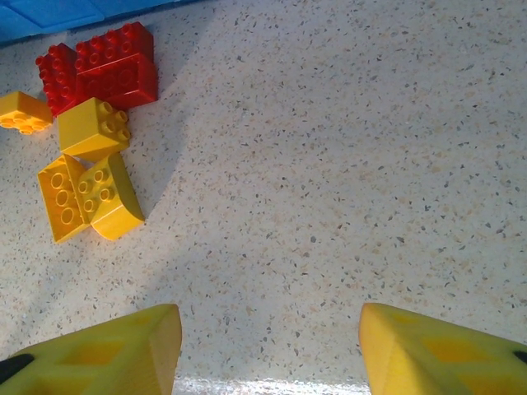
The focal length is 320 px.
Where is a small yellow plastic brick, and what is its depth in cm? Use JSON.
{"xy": [94, 132], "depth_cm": 23.1}
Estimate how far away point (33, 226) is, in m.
0.28
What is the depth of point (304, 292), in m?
0.20
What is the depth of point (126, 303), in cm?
23.6
